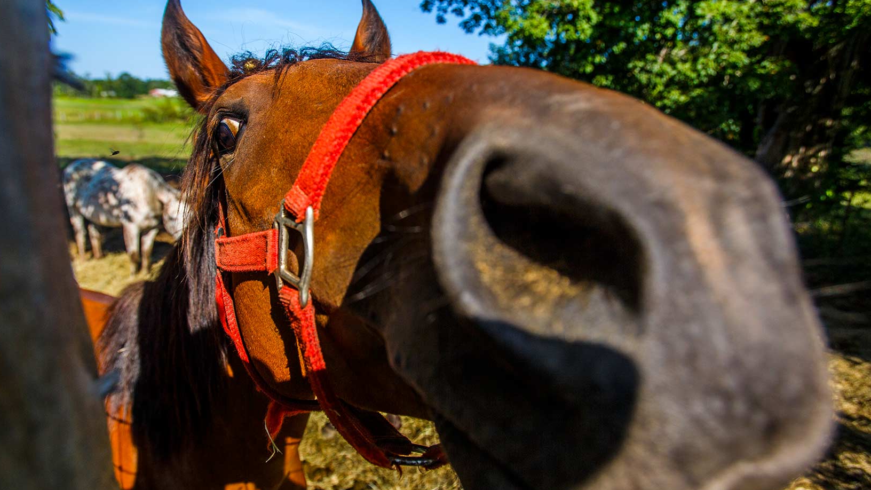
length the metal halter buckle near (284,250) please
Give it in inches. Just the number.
3
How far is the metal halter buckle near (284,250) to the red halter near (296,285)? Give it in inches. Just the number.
1
